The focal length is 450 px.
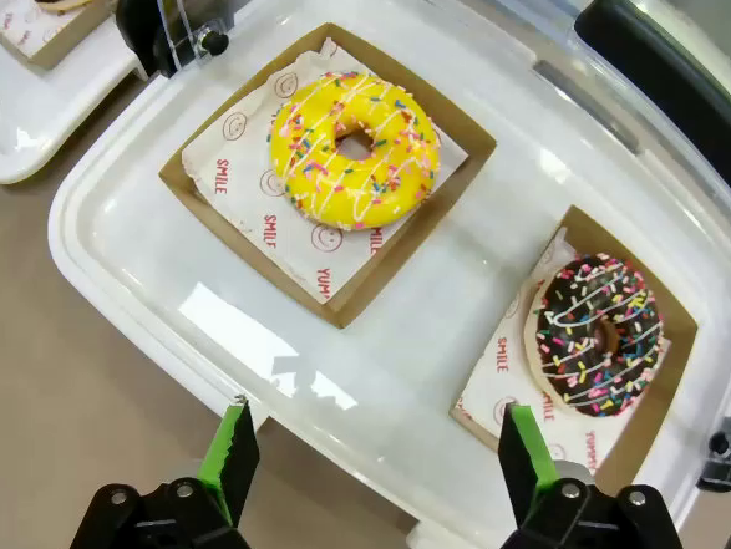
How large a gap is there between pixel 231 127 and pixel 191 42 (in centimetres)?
5.7

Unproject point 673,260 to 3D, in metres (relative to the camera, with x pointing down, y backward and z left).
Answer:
(-0.012, -0.289, -0.235)

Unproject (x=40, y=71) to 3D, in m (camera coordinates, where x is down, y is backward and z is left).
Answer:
(-0.154, -0.248, 0.240)

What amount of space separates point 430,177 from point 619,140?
0.176 metres

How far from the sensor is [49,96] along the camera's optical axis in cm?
24.4

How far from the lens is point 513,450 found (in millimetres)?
118

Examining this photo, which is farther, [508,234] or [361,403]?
[508,234]

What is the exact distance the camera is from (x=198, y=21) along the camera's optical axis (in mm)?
215

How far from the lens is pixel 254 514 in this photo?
226mm

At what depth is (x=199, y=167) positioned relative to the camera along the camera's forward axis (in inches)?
9.30

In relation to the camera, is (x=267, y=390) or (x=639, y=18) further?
(x=267, y=390)

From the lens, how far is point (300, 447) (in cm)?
23.7

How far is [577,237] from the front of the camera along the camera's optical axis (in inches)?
10.16

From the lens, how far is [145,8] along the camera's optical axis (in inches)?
8.11

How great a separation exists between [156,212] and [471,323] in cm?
19.4

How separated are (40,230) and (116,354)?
0.100 m

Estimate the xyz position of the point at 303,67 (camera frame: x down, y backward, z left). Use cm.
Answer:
(-12.4, -24.9, 3.7)

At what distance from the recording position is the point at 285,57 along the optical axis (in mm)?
244

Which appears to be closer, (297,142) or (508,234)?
(297,142)

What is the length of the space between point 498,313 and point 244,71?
21.3 cm

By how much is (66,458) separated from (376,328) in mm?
207
